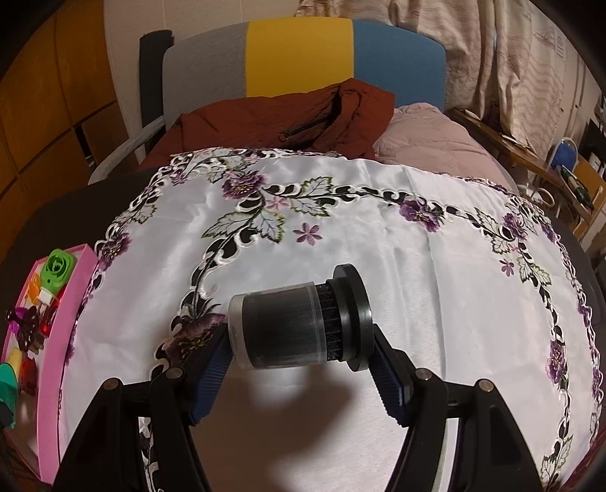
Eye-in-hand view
Check whether the white embroidered cloth @ (417, 288) lies at a greater depth than the pink quilt @ (428, 140). (yes/no)
=> no
What's the 3D distance the rust-brown jacket @ (284, 121) to the pink quilt @ (428, 140)?
=> 368 millimeters
Is the rust-brown jacket @ (284, 121) nearer to the point the photo was taken from than the point at (317, 207)? (yes/no)
=> no
From where this photo was taken, how far away is the point at (359, 78)?
=> 601 millimeters
From where the camera sits, does the point at (191, 137) lie nearer than the point at (441, 196)? (yes/no)
=> no
I'd like the distance from the camera to the point at (341, 160).
=> 348 millimeters
Depth estimate for the point at (129, 334), please.
=> 167 millimeters
distance camera the point at (472, 377)
=> 142 millimeters
